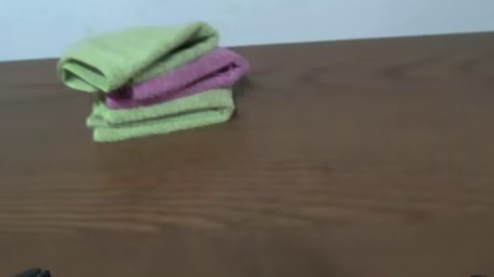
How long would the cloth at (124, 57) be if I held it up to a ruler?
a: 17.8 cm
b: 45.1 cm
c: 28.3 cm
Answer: a
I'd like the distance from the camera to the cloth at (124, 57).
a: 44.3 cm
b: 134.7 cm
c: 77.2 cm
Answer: a
